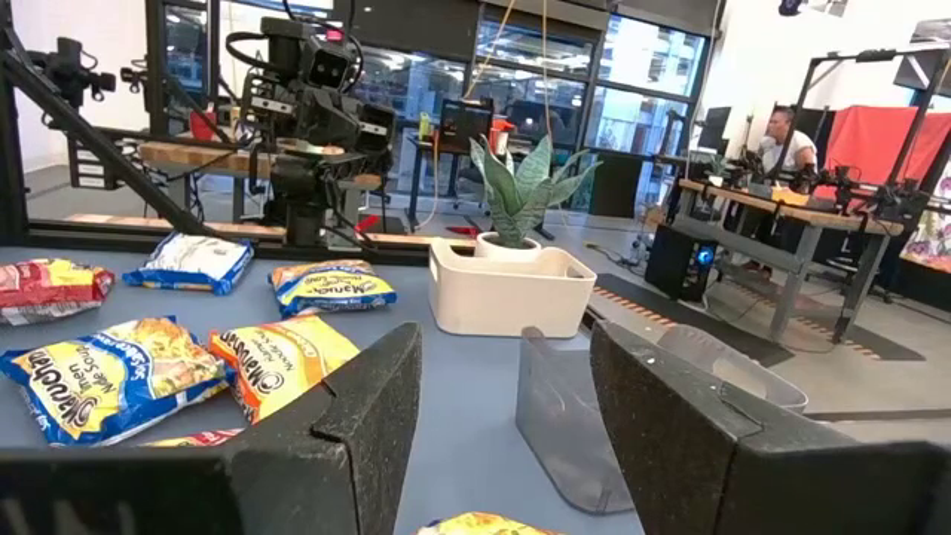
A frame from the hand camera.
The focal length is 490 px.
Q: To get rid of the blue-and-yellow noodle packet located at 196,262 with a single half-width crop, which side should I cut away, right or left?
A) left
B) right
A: A) left
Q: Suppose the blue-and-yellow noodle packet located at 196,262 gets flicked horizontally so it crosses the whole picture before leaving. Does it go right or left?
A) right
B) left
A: A) right
